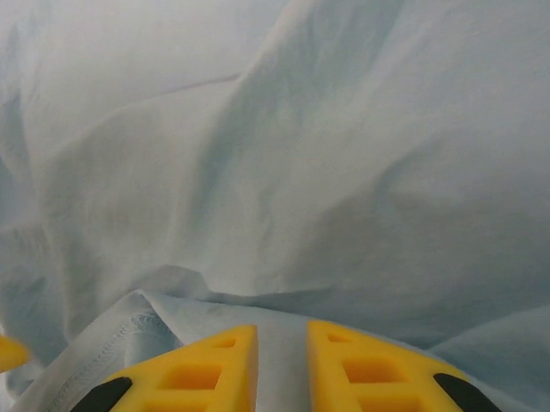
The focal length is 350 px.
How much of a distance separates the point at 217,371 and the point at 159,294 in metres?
0.09

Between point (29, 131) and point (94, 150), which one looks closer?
point (94, 150)

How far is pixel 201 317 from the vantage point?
0.14 meters

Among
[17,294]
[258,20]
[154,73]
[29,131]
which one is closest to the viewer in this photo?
[258,20]

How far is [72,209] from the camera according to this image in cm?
20.3

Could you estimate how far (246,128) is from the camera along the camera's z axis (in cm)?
14.8

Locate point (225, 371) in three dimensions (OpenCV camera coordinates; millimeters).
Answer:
(-9, 32, 67)

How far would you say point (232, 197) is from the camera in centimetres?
15.0

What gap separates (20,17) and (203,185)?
270 mm

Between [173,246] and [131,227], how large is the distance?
0.03 m

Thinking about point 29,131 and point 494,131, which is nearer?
point 494,131

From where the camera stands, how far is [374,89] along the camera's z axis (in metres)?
0.13

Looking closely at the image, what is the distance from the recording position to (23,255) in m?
0.23

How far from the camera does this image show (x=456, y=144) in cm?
11.0

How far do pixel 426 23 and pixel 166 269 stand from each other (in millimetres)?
147

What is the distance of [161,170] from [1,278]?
0.16 m

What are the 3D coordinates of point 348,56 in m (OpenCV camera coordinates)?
(0.028, -0.057, 0.132)

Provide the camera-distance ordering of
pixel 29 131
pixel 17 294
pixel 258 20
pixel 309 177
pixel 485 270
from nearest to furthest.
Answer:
pixel 485 270
pixel 309 177
pixel 258 20
pixel 17 294
pixel 29 131

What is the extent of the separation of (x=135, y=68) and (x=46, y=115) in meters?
0.09

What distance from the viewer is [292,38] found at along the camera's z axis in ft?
0.45

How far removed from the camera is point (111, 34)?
0.23 m

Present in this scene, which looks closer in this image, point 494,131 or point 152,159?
point 494,131

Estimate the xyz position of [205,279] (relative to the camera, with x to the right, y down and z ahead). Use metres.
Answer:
(-0.030, 0.032, 0.150)
